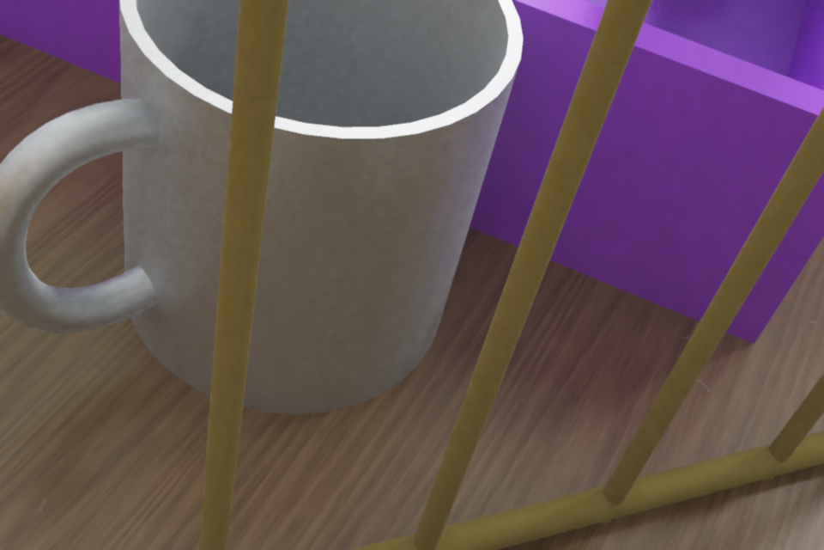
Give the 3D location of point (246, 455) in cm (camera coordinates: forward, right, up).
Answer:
(25.7, -3.8, -4.1)

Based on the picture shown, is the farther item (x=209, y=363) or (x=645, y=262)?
(x=645, y=262)

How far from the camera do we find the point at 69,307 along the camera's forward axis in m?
0.24

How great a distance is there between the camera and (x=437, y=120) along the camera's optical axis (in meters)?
0.21

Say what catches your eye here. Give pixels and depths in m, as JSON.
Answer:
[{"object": "mug", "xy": [329, 192], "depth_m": 0.213}]

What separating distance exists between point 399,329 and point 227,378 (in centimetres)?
9.5

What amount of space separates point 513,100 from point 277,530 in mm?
122

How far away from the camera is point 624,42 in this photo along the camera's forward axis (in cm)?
14.1

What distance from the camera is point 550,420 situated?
0.28 m

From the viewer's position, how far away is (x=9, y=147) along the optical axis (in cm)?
30.9

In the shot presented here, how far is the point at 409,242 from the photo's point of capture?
23.3 centimetres

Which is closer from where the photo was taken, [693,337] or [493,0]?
[693,337]

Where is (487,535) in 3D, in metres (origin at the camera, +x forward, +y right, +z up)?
(0.245, 0.017, -0.057)

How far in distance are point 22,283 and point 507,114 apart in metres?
0.13

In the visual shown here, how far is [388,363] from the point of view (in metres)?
0.27

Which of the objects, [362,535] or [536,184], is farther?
[536,184]

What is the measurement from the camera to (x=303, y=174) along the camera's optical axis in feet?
0.69

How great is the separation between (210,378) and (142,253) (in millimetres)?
34
